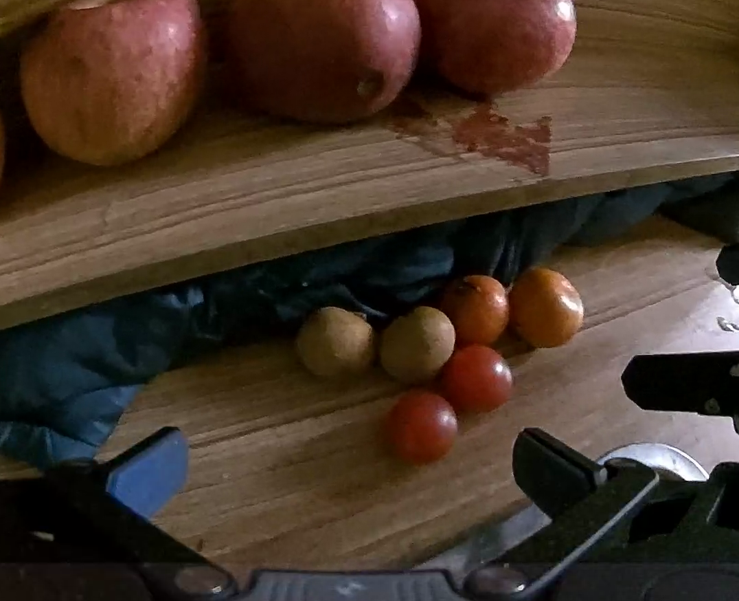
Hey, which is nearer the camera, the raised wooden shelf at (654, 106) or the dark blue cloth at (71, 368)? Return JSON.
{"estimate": "dark blue cloth"}
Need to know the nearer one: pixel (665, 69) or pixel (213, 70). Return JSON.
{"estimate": "pixel (213, 70)"}
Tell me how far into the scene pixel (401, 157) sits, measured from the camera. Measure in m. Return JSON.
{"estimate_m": 0.168}
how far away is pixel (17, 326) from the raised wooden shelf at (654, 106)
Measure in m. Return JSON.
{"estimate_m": 0.289}
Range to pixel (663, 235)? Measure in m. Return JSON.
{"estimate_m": 0.256}
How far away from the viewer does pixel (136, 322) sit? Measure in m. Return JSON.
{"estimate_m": 0.152}
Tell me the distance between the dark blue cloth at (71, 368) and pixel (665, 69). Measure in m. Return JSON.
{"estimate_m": 0.331}
